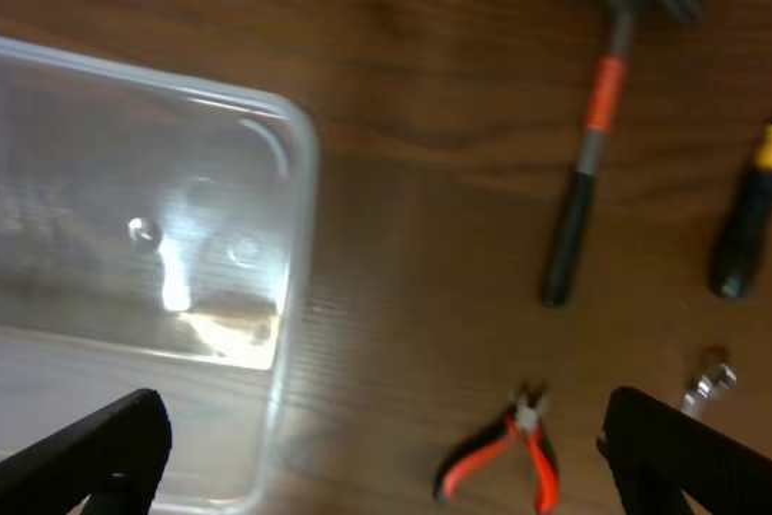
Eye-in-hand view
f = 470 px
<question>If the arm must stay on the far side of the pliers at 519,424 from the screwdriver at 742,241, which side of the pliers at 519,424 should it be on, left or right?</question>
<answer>left</answer>
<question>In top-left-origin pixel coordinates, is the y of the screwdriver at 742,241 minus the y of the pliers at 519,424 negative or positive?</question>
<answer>negative</answer>
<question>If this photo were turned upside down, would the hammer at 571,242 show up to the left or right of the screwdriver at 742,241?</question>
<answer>right</answer>
